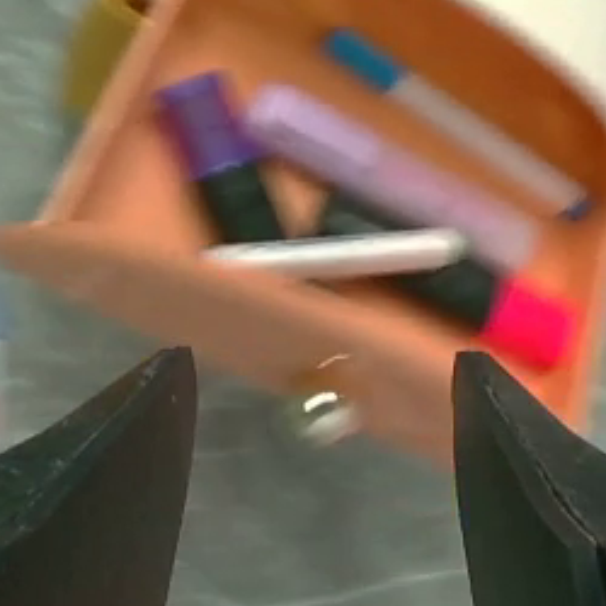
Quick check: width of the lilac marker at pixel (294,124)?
2.3 cm
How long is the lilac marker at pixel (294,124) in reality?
11.8 cm
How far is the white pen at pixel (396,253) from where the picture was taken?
32.4 cm
